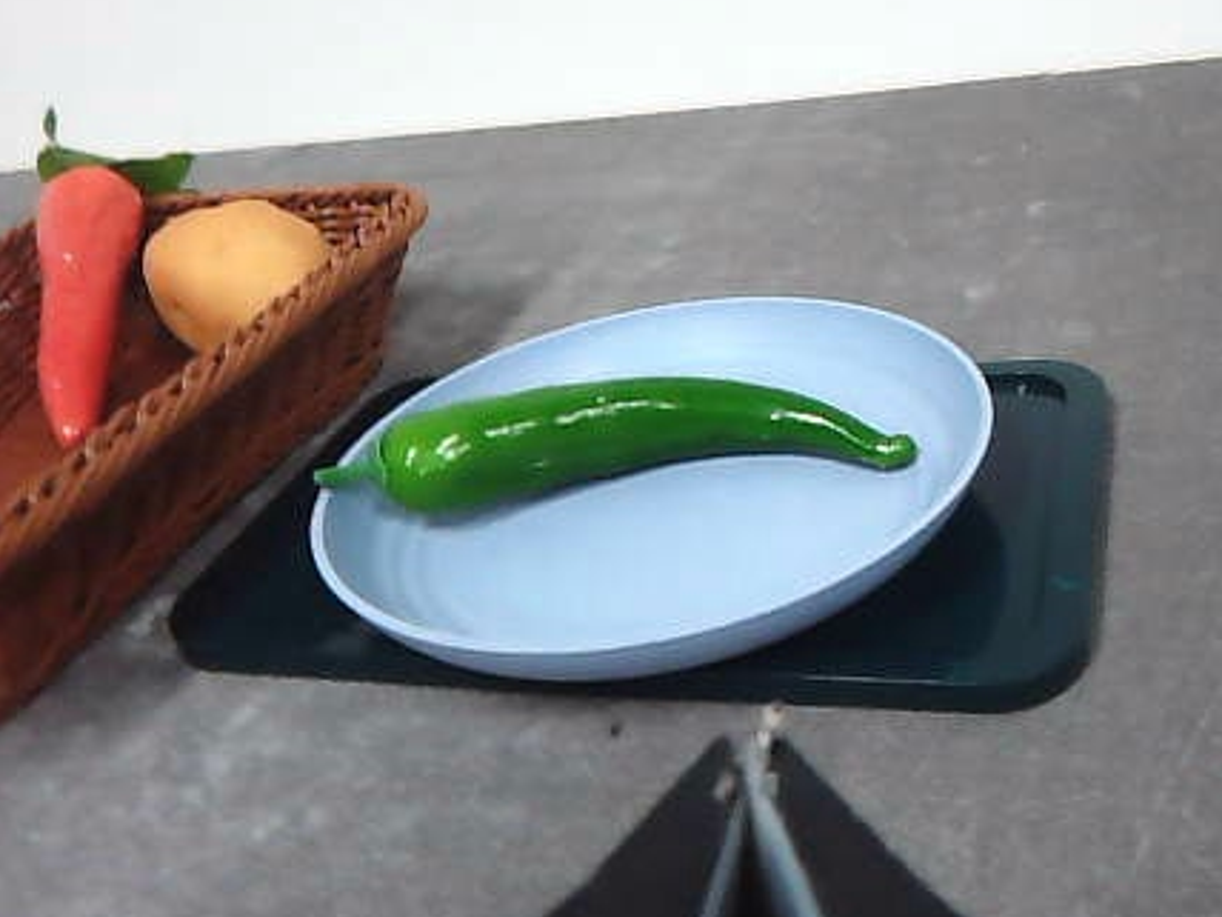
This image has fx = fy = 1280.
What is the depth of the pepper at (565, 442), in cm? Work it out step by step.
Physical span ~ 15.5 cm
Edge pixels: (339, 464), (848, 415)
Apparent span = sqrt((848 - 339)**2 + (464 - 415)**2) = 511 px
Depth = focal length * physical span / apparent span = 1280 * 15.5 / 511 = 38.8 cm
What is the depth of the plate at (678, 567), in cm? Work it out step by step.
Physical span ~ 18.8 cm
Edge pixels: (320, 574), (988, 407)
Apparent span = sqrt((988 - 320)**2 + (574 - 407)**2) = 689 px
Depth = focal length * physical span / apparent span = 1280 * 18.8 / 689 = 34.9 cm
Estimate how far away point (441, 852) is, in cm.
29.6
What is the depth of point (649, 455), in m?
0.402
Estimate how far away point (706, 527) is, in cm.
37.9
